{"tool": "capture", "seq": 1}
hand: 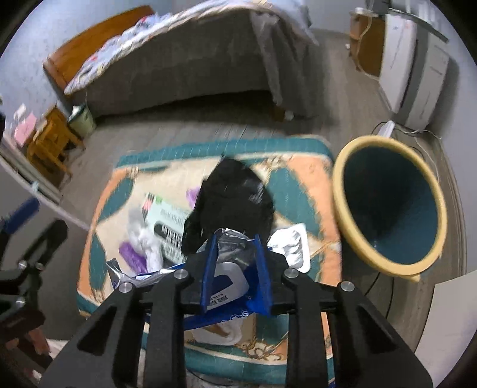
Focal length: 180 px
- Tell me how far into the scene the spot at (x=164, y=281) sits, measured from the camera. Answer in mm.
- 70 mm
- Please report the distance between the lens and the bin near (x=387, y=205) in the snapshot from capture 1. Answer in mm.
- 341 mm
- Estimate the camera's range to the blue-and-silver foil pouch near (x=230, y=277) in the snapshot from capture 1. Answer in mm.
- 111 mm
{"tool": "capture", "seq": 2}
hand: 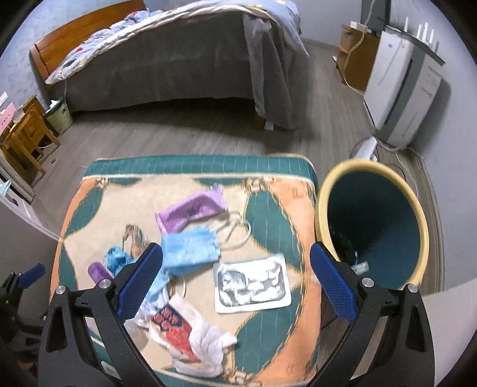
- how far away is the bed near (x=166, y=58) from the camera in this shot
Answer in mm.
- 544 mm
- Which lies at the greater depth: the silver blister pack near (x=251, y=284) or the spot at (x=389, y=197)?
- the spot at (x=389, y=197)
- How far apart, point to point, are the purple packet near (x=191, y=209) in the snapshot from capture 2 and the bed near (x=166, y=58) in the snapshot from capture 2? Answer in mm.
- 661 mm
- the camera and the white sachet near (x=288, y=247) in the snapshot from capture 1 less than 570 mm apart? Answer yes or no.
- yes
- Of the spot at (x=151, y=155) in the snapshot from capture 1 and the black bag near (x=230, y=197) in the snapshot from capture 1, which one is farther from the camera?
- the spot at (x=151, y=155) in the snapshot from capture 1
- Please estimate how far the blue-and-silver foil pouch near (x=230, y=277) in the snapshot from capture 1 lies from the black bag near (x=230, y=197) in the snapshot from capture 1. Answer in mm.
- 121 mm
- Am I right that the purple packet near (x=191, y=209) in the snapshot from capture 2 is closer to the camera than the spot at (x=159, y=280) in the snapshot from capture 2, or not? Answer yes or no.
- no
